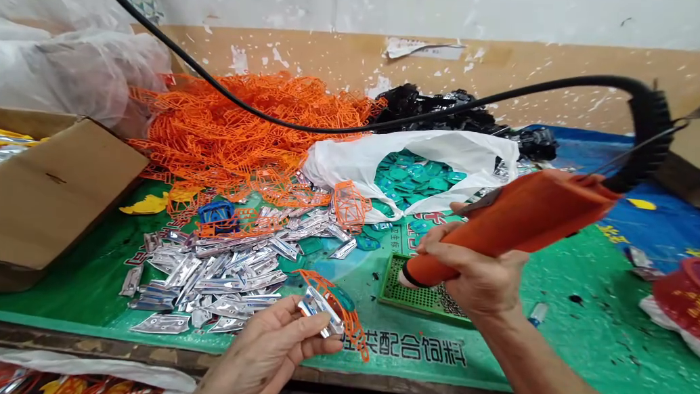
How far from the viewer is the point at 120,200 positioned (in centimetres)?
40.3

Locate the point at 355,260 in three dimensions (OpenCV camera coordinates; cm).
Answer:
(0.8, 14.0, 34.6)

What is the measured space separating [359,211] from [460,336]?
264mm

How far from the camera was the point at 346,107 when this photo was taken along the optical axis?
0.534 m

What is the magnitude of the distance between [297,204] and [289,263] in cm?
15.8

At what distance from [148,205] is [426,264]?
1.702 feet

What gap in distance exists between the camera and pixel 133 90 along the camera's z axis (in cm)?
44.9

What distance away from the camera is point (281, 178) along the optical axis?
19.80 inches

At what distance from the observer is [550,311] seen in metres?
0.287

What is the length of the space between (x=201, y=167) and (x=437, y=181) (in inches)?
20.84

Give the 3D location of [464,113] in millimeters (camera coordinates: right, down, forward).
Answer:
(330, -318, 638)

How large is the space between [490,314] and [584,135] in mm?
1043

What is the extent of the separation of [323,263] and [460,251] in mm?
233

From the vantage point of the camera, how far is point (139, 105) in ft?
1.554

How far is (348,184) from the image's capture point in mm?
406

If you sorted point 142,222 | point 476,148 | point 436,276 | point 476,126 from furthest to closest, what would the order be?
point 476,126
point 476,148
point 142,222
point 436,276

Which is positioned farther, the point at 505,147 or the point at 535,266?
the point at 505,147

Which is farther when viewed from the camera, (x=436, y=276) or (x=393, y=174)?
(x=393, y=174)

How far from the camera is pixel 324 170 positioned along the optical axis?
43.8cm

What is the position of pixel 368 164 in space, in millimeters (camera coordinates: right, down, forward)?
(36, -83, 419)

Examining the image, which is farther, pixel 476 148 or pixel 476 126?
pixel 476 126

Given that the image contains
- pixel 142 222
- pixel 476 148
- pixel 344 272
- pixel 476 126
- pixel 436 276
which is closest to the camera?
pixel 436 276

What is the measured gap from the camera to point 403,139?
0.434 meters
